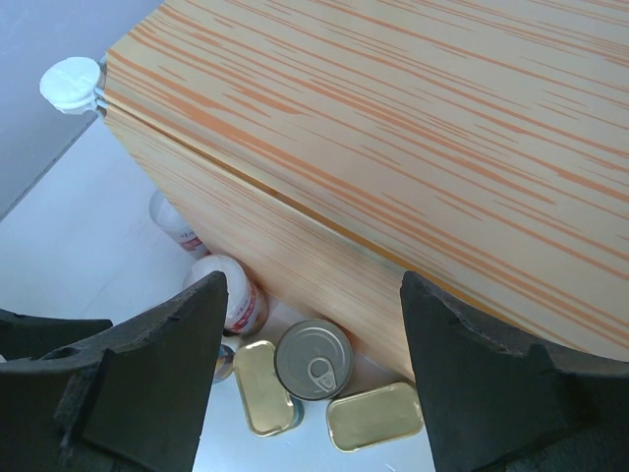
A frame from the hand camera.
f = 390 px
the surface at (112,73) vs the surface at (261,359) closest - The surface at (112,73)
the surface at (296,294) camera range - 0.376 metres
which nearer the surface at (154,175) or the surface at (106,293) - The surface at (154,175)
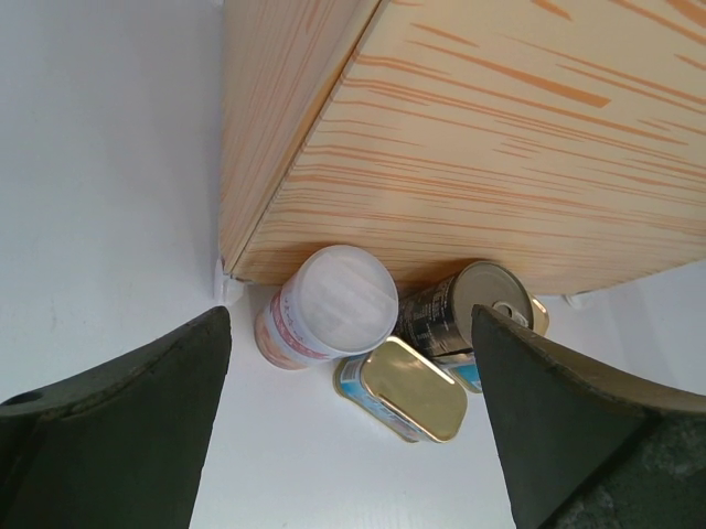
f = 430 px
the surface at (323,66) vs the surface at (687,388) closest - The surface at (323,66)
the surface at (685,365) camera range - 0.558 metres
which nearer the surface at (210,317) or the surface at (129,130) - The surface at (210,317)
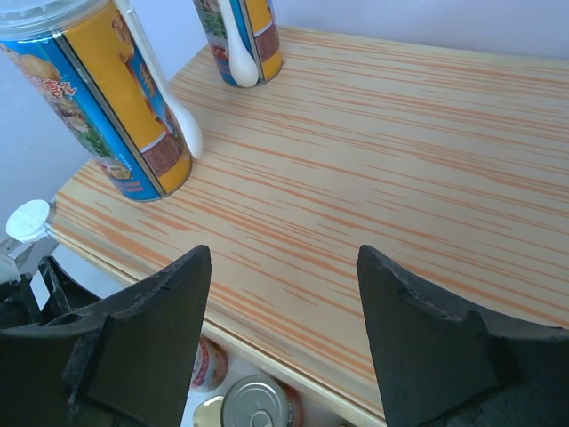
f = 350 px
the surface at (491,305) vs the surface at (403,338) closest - The surface at (403,338)
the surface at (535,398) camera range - 0.049 metres
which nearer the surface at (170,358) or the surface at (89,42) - The surface at (170,358)
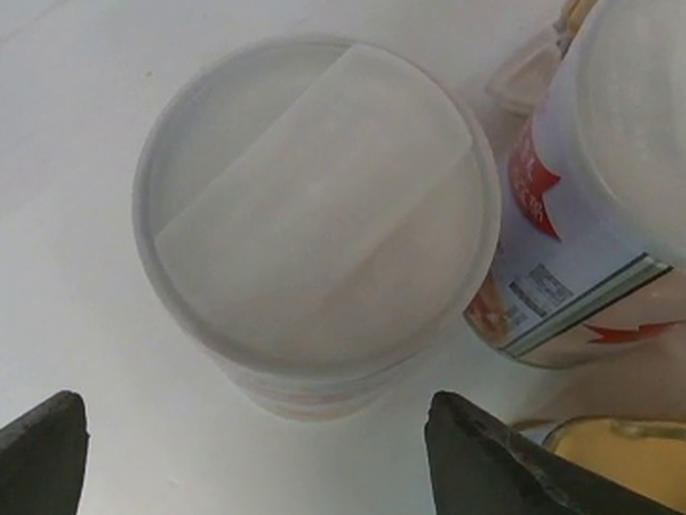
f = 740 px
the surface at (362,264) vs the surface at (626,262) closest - The surface at (362,264)
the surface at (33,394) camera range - 0.238 metres
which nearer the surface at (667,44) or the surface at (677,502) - The surface at (667,44)
